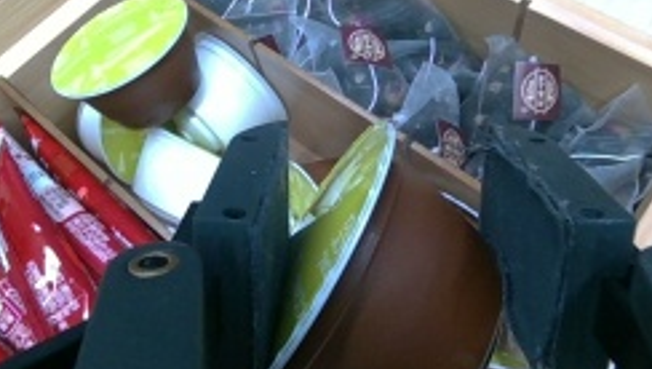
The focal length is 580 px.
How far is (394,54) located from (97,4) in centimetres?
12.0

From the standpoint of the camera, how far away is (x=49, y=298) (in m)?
0.17

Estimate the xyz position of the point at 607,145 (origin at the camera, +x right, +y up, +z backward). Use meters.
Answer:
(0.097, 0.013, -0.197)

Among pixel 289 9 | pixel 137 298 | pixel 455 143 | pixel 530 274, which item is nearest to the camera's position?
pixel 137 298

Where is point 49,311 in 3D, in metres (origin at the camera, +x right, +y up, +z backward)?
(-0.079, -0.036, -0.170)

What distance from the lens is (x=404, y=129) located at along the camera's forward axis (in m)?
0.20

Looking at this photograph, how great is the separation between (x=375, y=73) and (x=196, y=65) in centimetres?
6.6

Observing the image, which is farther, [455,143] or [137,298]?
[455,143]

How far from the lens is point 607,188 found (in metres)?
0.20

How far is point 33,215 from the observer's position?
0.18 metres

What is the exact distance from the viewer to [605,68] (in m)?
0.20

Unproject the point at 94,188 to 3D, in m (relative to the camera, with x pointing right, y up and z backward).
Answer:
(-0.080, -0.001, -0.203)

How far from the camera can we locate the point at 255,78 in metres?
0.23

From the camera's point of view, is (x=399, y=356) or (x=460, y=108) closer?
(x=399, y=356)

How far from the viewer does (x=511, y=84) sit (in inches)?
8.12

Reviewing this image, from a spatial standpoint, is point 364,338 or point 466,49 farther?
point 466,49

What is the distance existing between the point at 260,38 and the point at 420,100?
0.07 metres

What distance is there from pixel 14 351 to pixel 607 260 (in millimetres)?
170

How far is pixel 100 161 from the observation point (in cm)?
24.6

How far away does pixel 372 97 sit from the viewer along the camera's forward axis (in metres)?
0.21

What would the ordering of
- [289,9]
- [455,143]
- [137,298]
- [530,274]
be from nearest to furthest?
[137,298] < [530,274] < [455,143] < [289,9]

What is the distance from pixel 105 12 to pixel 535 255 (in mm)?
190
